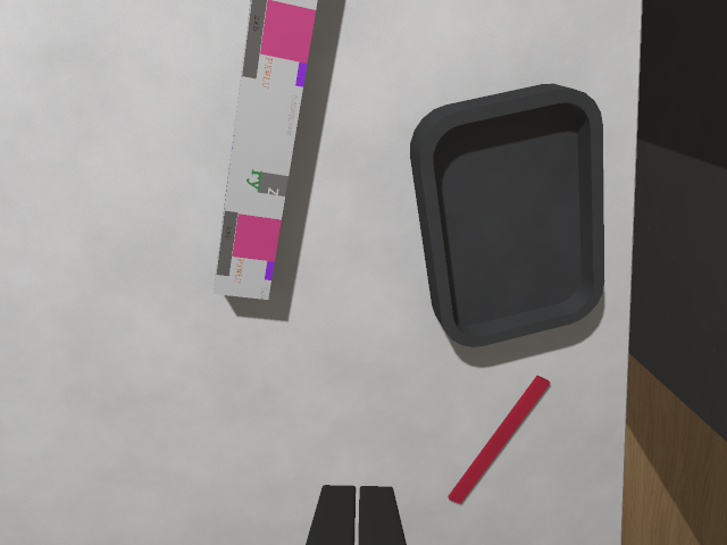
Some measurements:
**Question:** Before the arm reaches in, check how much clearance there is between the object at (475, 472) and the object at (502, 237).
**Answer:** Around 5.4 centimeters

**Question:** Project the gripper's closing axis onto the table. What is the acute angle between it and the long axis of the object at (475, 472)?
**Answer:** Around 61 degrees

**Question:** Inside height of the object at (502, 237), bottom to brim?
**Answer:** Around 1.7 centimeters

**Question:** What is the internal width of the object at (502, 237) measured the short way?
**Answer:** Around 9.9 centimeters

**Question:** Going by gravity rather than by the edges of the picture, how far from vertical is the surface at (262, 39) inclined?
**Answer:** Around 90 degrees

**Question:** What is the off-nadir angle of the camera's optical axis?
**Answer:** Around 25 degrees

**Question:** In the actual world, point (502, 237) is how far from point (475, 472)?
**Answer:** Around 20.2 centimeters

